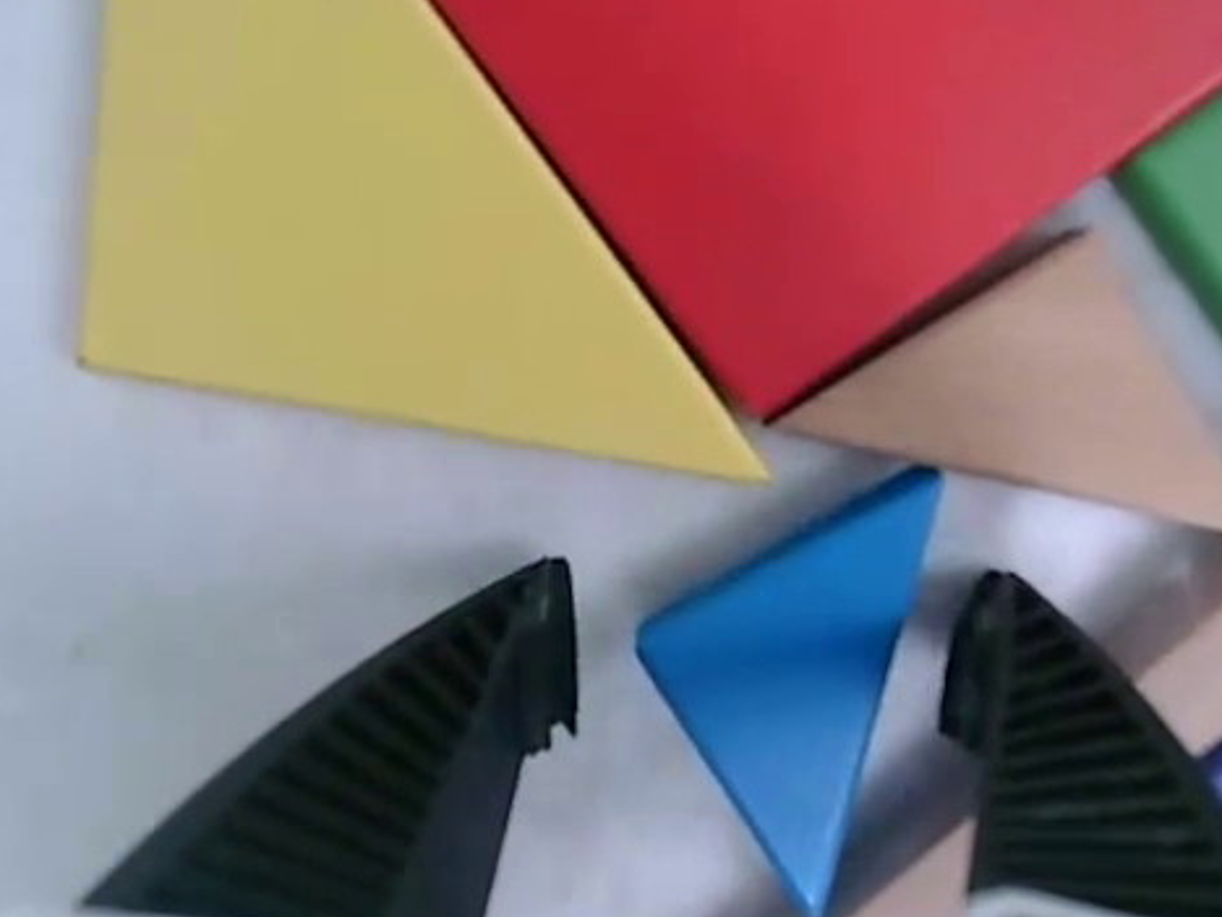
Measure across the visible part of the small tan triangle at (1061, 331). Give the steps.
Physical size ≈ 2.3 cm
Opposite edges: (1026, 484), (1084, 234)
Apparent size = √((1084 - 1026)² + (484 - 234)²) = 257 px
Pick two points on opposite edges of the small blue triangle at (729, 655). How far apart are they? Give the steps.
Physical size ≈ 2.4 cm
Opposite edges: (638, 630), (880, 697)
Apparent size = √((880 - 638)² + (697 - 630)²) = 251 px
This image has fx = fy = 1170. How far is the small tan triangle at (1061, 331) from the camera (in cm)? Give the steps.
Distance = focal length · physical size / apparent size = 1170 · 2.3 / 257 = 10.5 cm
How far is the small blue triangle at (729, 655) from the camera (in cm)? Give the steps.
Distance = focal length · physical size / apparent size = 1170 · 2.4 / 251 = 11.2 cm
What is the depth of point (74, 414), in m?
0.120
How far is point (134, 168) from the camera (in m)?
0.108
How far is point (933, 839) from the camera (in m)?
0.118
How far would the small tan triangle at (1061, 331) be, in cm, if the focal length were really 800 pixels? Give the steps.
Distance = focal length · physical size / apparent size = 800 · 2.3 / 257 = 7.2 cm
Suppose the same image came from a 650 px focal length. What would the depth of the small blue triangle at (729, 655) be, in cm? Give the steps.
Distance = focal length · physical size / apparent size = 650 · 2.4 / 251 = 6.2 cm
